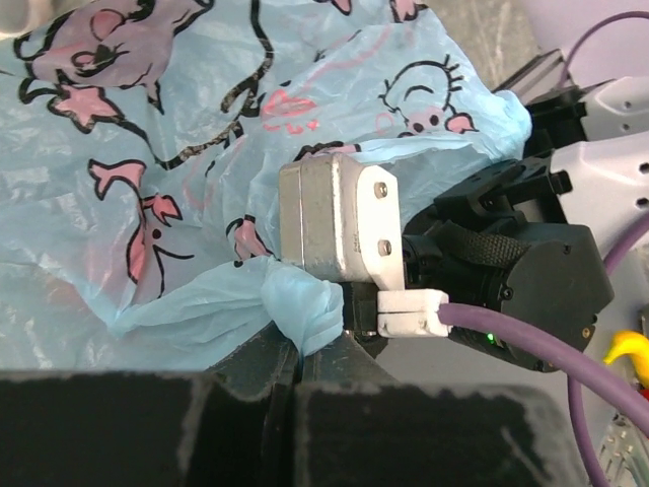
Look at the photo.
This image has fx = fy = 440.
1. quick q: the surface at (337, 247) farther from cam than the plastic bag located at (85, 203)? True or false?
False
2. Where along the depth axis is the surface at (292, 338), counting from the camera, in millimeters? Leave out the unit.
98
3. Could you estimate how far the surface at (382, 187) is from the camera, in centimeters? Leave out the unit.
14.2
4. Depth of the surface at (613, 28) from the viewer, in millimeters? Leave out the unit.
619
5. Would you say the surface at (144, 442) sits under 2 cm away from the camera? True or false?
False
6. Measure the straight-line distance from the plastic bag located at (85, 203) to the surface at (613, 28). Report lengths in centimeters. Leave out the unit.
72.6
